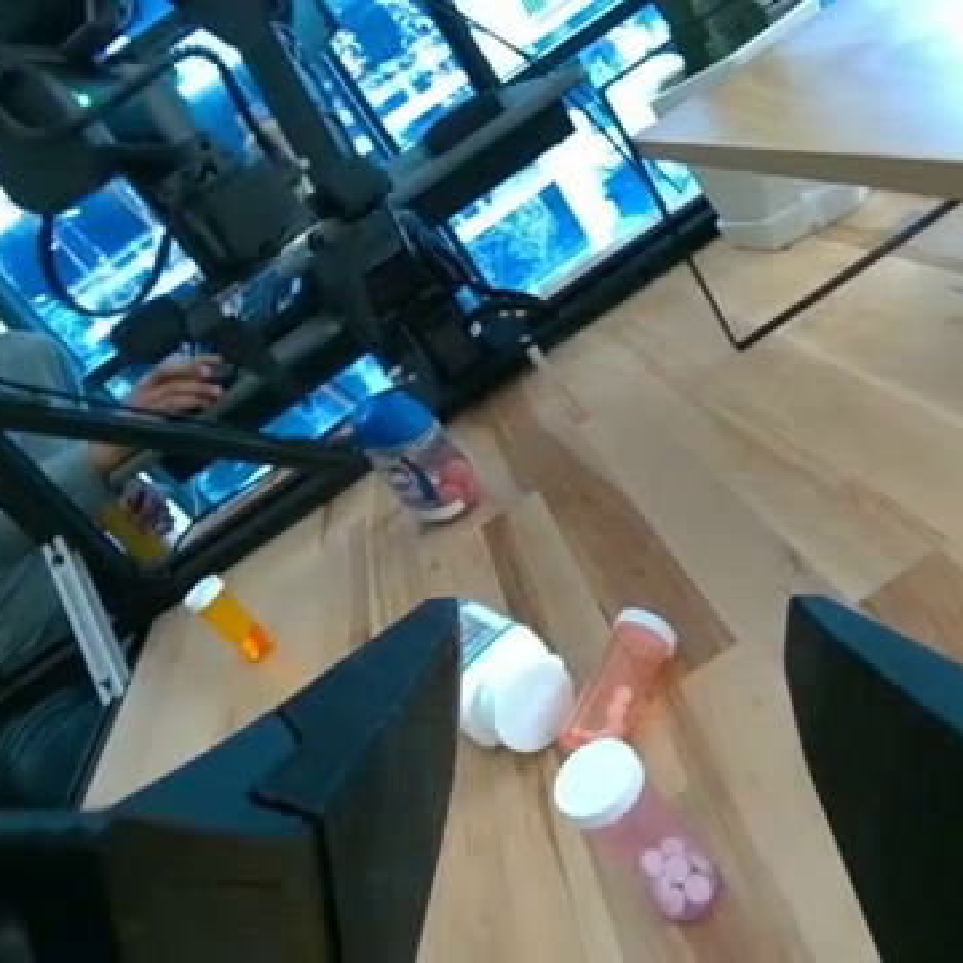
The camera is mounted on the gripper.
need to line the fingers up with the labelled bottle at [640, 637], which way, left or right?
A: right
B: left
A
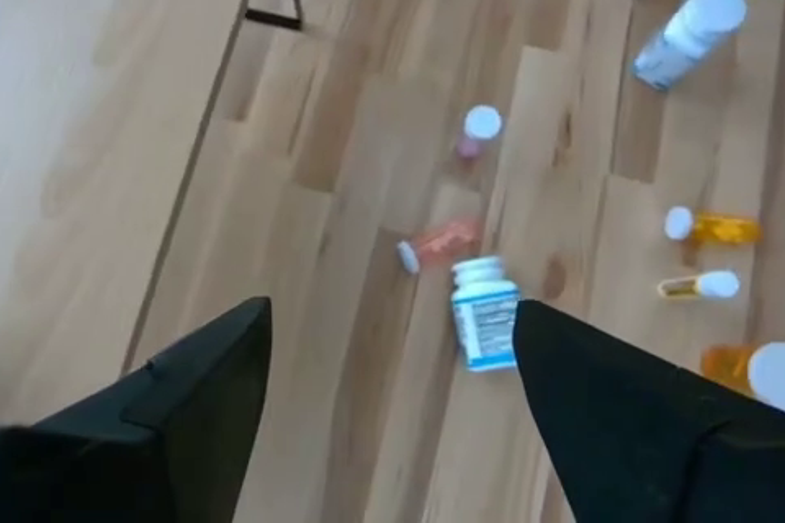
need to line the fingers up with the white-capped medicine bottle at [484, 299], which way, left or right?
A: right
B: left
A
